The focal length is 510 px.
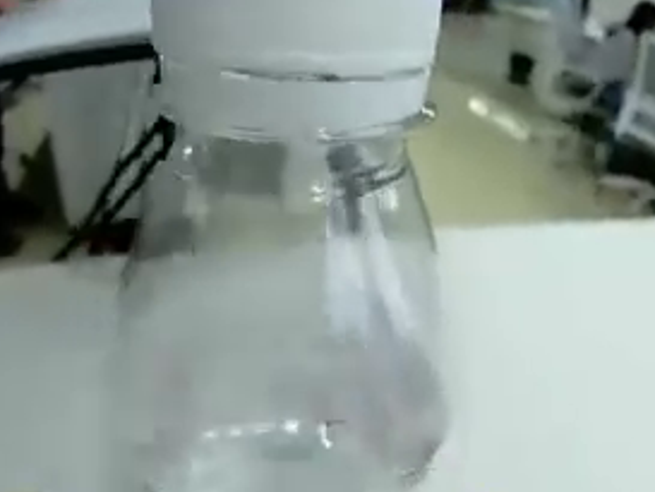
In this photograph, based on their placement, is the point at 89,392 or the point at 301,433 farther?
the point at 89,392

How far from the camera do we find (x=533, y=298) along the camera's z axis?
0.30 m

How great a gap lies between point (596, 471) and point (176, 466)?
208 mm

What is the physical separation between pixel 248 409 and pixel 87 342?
0.670 feet

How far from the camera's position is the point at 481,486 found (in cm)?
18.8

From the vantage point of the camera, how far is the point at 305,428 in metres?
0.07

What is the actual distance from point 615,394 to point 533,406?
57 mm

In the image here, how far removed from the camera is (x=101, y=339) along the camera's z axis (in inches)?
9.32

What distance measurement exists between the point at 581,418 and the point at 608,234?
0.755 feet

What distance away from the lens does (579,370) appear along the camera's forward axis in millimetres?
251

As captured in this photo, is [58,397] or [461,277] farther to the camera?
[461,277]

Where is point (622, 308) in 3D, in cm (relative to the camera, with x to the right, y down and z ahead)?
(20.4, 3.8, 30.5)

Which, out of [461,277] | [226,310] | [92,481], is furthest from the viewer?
[461,277]

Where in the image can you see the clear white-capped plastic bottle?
(279, 325)

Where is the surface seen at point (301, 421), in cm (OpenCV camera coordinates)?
(-0.3, 2.3, 6.5)

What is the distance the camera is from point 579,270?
0.34 meters

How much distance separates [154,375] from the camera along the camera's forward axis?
2.58 inches

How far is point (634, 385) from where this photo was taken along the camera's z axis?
0.800ft
